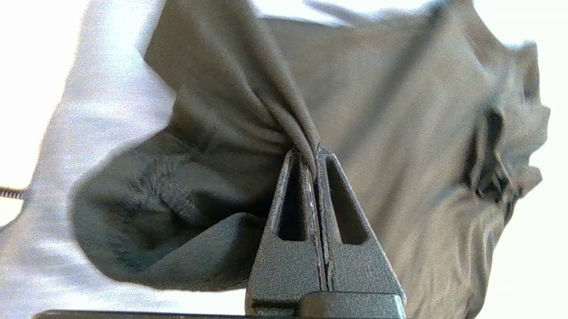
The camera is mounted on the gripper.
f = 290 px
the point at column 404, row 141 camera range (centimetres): 28
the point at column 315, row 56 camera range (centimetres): 22
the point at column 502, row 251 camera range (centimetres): 50
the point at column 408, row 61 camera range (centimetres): 26
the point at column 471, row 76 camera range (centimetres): 32
